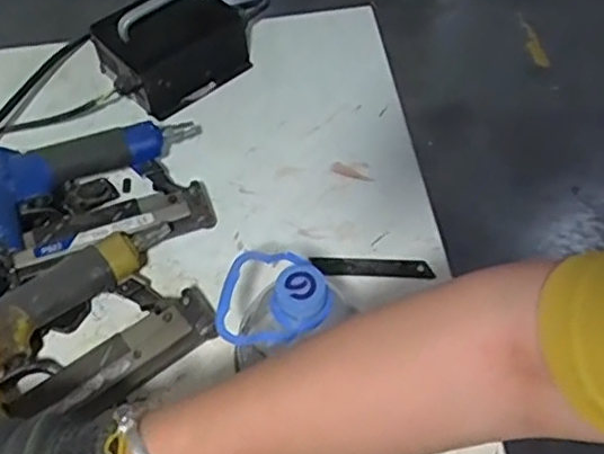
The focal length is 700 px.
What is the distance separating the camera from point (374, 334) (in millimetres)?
339

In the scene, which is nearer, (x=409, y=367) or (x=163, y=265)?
(x=409, y=367)

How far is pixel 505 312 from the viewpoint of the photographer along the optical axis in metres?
0.320

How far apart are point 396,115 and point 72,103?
1.139 ft

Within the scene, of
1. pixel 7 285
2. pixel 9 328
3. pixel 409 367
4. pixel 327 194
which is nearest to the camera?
pixel 409 367

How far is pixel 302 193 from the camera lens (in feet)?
2.092

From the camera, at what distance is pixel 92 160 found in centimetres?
65.2

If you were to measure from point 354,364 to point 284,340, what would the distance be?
0.112m

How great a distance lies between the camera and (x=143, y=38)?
0.688 m

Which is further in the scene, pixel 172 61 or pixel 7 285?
pixel 172 61

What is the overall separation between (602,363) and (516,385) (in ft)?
0.150

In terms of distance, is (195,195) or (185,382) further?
(195,195)

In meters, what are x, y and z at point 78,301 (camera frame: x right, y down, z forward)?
(-0.176, 0.059, 0.546)

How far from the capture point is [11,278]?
0.570m

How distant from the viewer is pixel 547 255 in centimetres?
162.4

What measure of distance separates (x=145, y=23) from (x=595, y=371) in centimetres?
56.1

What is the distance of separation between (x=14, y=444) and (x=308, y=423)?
144mm

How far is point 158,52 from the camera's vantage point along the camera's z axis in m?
0.681

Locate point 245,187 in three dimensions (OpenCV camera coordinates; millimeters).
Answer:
(-53, -37, 651)

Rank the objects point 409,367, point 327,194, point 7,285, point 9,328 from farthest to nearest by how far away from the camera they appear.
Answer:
point 327,194 > point 7,285 > point 9,328 > point 409,367

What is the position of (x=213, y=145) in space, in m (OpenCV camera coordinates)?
(-0.087, -0.080, 0.684)

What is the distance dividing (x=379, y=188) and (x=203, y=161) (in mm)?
171

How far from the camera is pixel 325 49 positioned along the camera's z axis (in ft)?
2.439
